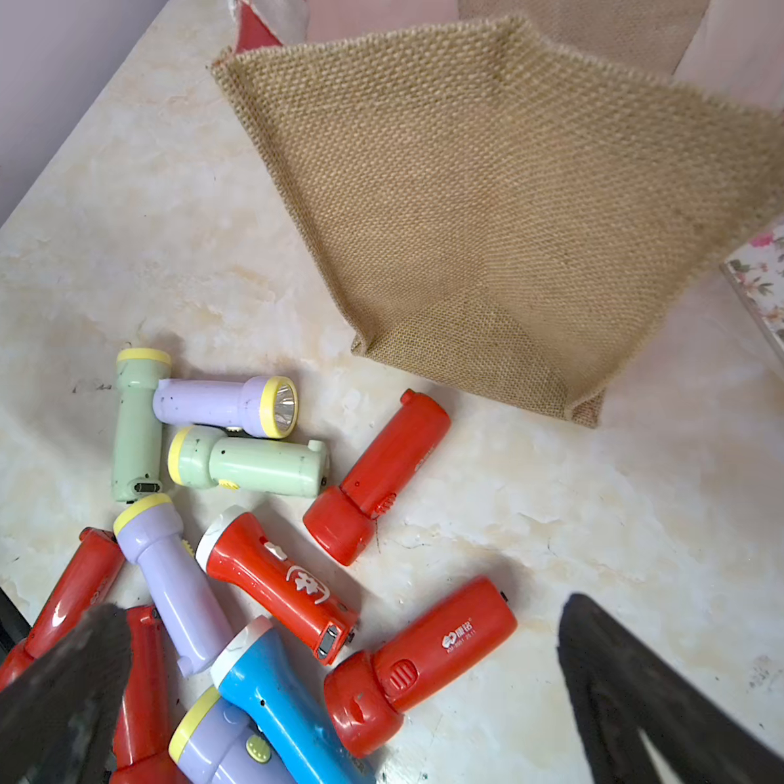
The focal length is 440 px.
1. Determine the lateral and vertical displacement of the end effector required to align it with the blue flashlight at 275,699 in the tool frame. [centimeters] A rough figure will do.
left by 4 and down by 20
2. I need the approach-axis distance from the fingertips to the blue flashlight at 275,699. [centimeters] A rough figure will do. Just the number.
10
